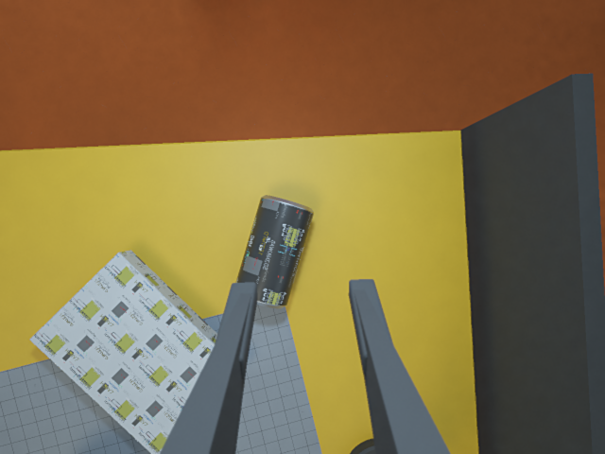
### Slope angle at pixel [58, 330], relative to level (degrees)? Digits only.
0

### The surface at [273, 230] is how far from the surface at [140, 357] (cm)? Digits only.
21.0

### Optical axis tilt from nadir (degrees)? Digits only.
4

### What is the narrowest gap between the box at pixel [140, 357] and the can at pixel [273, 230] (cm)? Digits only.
5.7

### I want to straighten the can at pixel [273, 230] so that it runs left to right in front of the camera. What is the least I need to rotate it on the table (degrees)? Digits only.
74

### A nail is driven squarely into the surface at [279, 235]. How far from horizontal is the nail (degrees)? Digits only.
90

